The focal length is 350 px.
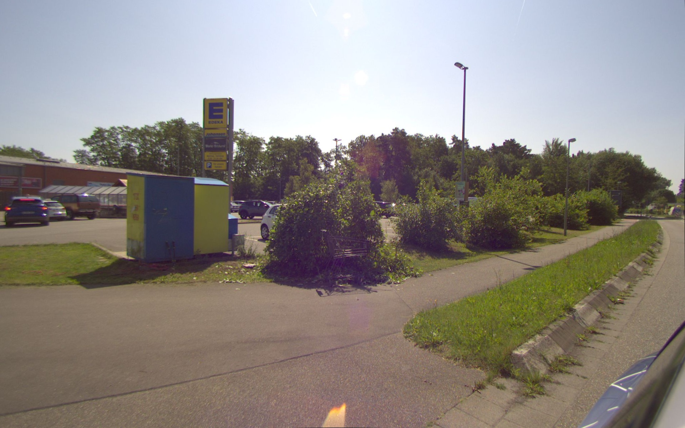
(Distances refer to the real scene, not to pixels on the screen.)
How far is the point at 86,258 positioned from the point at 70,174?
161 ft

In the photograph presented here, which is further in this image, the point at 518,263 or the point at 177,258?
the point at 518,263

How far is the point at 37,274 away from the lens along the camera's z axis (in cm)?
737

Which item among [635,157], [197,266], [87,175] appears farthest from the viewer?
[635,157]

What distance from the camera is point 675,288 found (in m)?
6.78

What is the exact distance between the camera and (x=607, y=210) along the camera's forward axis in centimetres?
4056

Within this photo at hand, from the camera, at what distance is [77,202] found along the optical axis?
87.2ft

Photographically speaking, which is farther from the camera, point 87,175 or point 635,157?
point 635,157

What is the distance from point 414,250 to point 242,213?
1994 centimetres

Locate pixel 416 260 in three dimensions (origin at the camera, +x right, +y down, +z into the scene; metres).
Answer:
(2.57, 1.60, 11.50)

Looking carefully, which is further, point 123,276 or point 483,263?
point 483,263

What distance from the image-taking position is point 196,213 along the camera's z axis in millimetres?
9466

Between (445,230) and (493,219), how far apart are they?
2.92 metres

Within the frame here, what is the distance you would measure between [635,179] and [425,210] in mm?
87573

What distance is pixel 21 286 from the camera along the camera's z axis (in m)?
6.36

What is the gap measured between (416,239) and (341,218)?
20.9ft

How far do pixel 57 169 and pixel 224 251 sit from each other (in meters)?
49.1

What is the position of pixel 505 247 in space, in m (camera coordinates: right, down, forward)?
(7.72, 1.67, 16.34)

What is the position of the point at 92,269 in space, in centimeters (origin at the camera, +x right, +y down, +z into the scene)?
(-559, 132, 809)

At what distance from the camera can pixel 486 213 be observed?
54.7ft

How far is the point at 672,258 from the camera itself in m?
11.1

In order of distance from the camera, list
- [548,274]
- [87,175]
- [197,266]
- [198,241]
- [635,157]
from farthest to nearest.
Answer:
1. [635,157]
2. [87,175]
3. [198,241]
4. [197,266]
5. [548,274]

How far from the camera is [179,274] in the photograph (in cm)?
793
